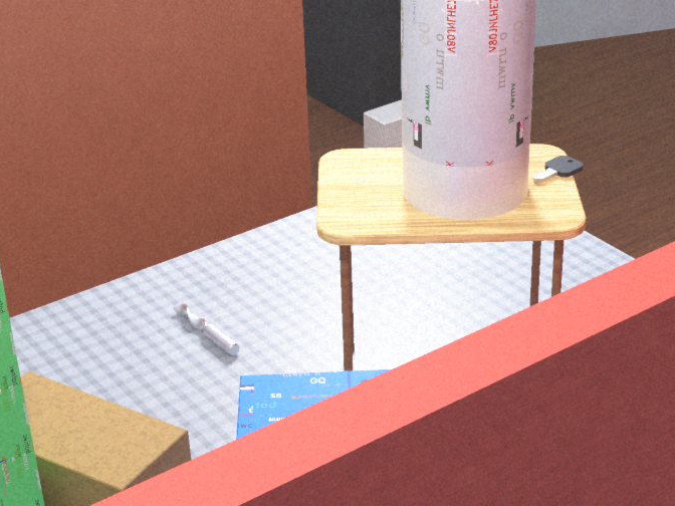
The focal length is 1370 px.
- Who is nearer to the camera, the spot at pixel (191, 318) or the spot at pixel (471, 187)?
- The spot at pixel (471, 187) is closest.
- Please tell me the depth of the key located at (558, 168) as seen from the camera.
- Roughly 97.4 centimetres.
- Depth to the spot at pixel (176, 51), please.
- Maybe 148.3 centimetres.
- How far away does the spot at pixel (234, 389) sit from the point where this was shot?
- It's roughly 106.0 centimetres from the lens.
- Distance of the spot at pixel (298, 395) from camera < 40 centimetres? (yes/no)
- no
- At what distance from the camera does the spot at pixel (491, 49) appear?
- About 86.1 centimetres from the camera.
